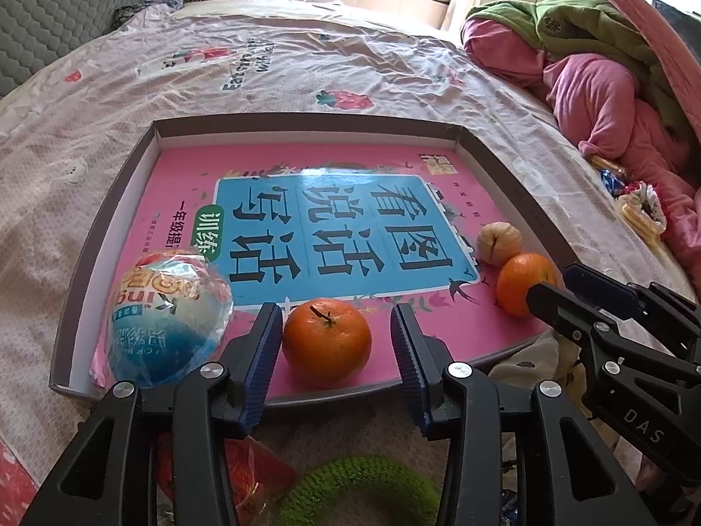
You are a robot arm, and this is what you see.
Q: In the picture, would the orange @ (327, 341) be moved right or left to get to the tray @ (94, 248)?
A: left
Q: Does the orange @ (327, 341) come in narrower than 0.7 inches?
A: no
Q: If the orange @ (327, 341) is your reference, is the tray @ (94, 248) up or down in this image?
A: up
